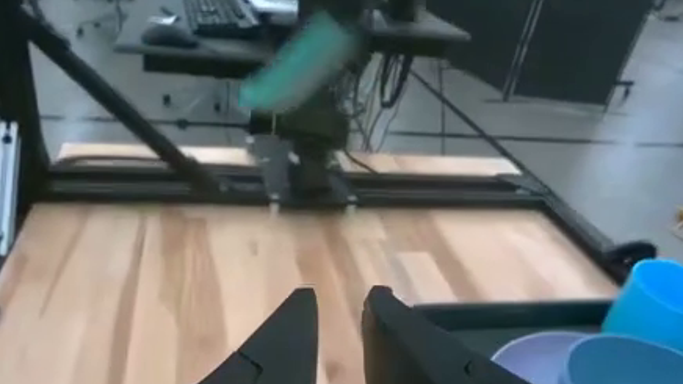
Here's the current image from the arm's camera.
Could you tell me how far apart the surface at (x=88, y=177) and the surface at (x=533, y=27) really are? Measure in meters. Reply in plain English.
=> Just about 4.03 m.
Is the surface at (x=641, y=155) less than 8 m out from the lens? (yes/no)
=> Yes.
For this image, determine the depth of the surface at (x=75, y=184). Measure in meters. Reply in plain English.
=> The surface at (x=75, y=184) sits about 0.64 m away.
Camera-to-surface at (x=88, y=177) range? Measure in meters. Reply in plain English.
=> About 0.66 m from the camera.
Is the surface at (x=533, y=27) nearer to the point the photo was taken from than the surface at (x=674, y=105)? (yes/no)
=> Yes.
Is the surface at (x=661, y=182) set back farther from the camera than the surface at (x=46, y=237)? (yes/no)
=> Yes.
